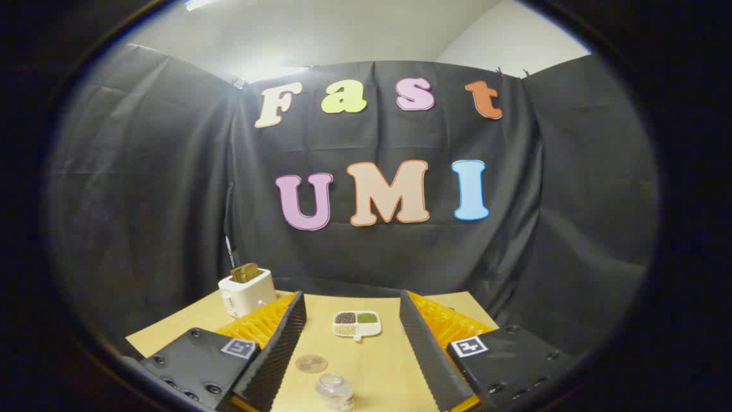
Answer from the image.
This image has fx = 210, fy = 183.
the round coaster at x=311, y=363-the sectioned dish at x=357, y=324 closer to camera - The round coaster.
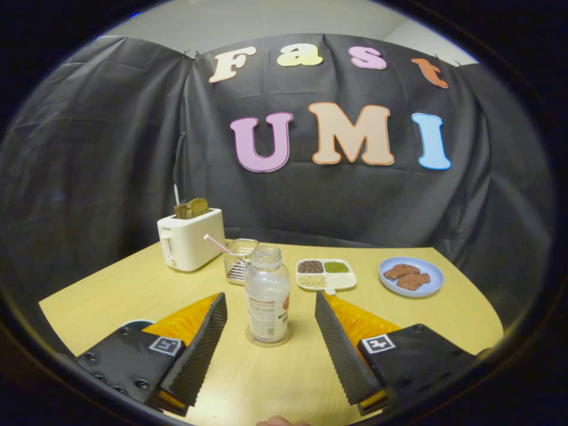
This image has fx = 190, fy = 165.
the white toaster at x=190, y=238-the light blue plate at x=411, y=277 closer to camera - The light blue plate.
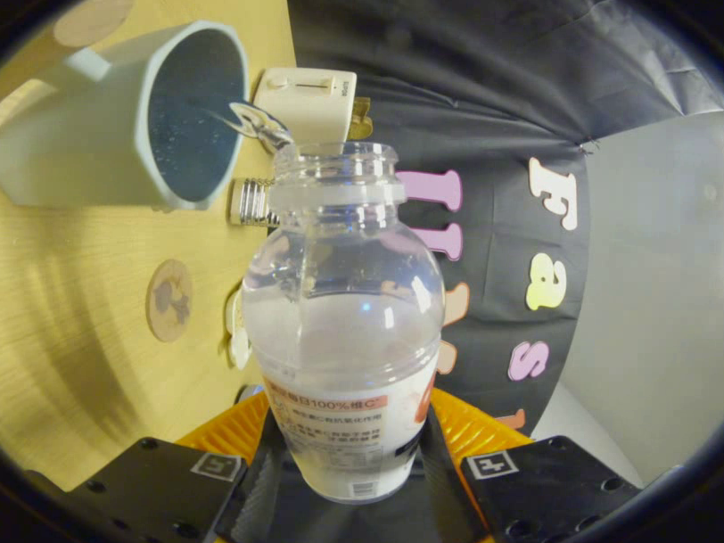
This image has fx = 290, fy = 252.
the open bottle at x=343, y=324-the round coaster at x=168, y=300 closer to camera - The open bottle.
